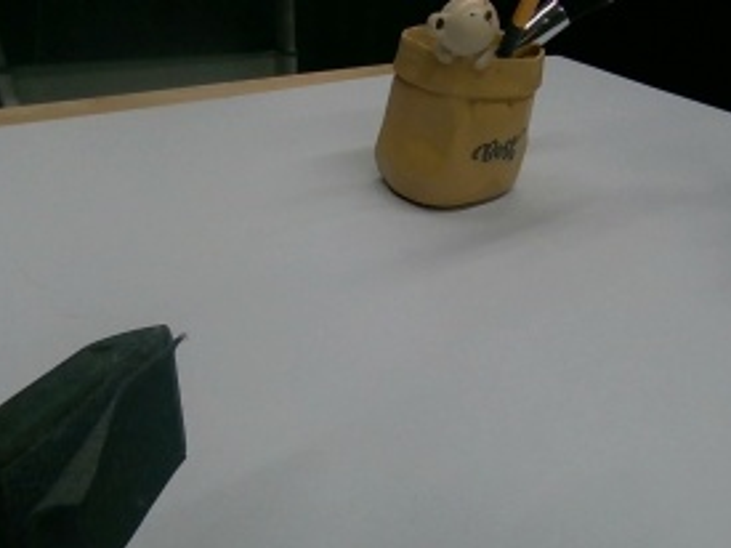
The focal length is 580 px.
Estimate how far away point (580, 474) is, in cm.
18.0
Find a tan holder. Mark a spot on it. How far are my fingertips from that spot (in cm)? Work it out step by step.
Where the fingertips would meet: at (454, 358), depth: about 11.4 cm
Tan holder: at (453, 139), depth: about 28.6 cm
Ahead = object depth - fingertip depth = 28.6 - 11.4 = 17.2 cm
Right of the fingertips: about 1.4 cm
Down from the fingertips: about -9.7 cm
Distance = sqrt(ahead^2 + right^2 + down^2) = sqrt(17.2^2 + 1.4^2 + (-9.7)^2) = 19.8 cm
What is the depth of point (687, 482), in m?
0.181
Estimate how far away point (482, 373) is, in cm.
21.2
